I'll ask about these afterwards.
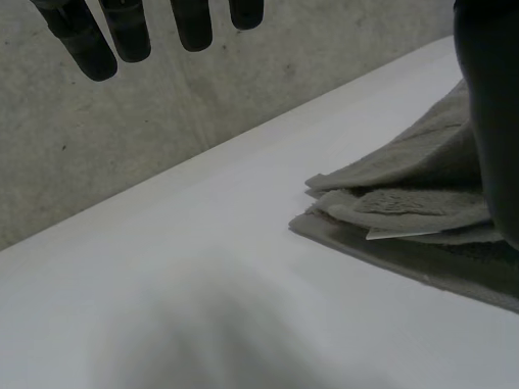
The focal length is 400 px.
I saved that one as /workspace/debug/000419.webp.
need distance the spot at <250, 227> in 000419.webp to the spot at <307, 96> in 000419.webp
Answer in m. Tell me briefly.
Estimated: 0.494 metres.
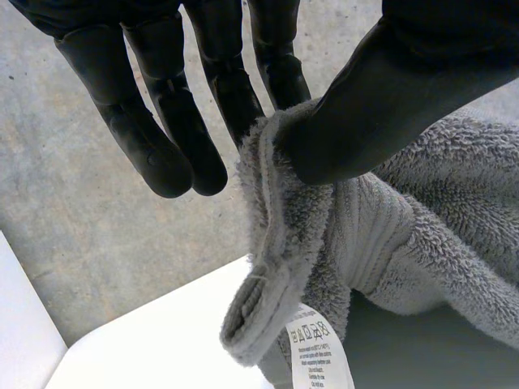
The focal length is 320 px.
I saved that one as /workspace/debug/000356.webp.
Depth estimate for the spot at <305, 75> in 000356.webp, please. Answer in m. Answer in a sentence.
The spot at <305, 75> in 000356.webp sits about 0.683 metres away.
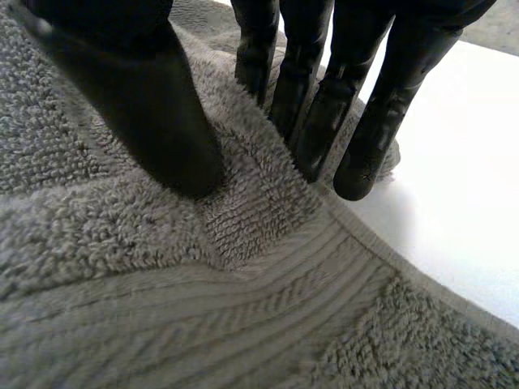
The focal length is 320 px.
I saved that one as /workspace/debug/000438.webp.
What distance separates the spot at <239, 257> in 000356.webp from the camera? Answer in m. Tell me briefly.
Roughly 0.666 metres from the viewpoint.
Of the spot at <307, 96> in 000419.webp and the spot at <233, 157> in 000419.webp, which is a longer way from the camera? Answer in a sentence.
The spot at <307, 96> in 000419.webp sits farther back.
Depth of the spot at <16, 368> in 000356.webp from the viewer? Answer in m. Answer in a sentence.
I'd estimate 0.432 metres.
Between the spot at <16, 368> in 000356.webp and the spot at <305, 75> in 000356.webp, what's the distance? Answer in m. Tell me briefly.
Around 0.703 metres, point to point.
